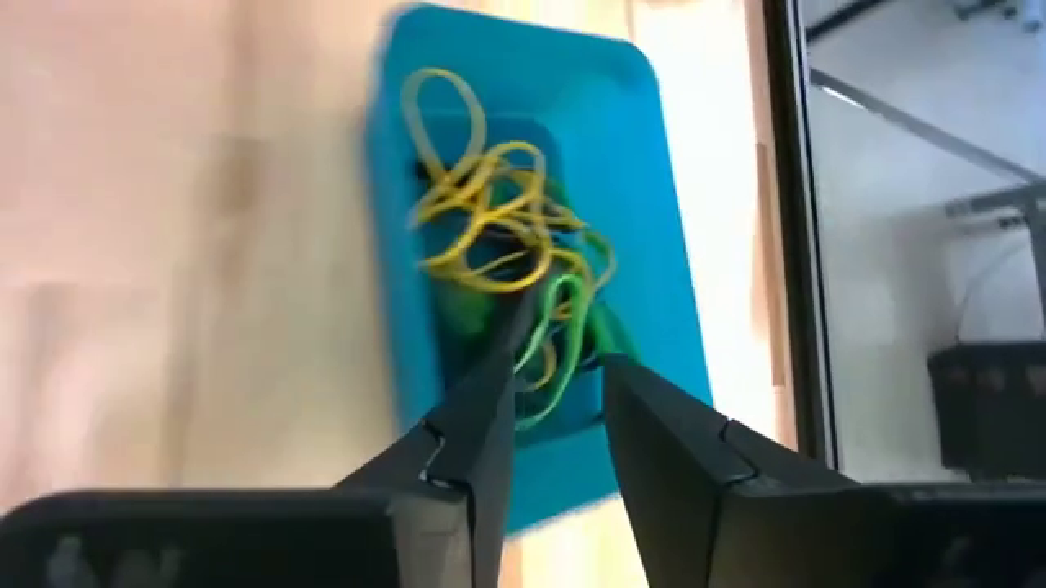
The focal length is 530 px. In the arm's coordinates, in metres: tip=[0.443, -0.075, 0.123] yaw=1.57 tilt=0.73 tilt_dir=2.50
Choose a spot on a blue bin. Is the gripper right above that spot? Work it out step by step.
Blue bin: pixel (564, 84)
Spot straight below the gripper: (398, 390)
Gap right in the picture ≈ 0.062 m
Gap up in the picture ≈ 0.142 m
Picture right, in the arm's axes = (cos(yaw), sin(yaw)) = (cos(1.57), sin(1.57)) = (0.001, 1.000)
Picture up, in the arm's axes = (-sin(yaw), cos(yaw)) = (-1.000, 0.001)
Move = gap right * picture right + gap up * picture up = 0.062 * (0.001, 1.000) + 0.142 * (-1.000, 0.001) = (-0.142, 0.062) m
Target = tip + move = (0.443, -0.075) + (-0.142, 0.062) = (0.301, -0.013) m
Length of the move = sqrt((-0.142)^2 + 0.062^2) = 0.155 m
Lined up (within 0.02 m)? 0.155 >= 0.02, so no
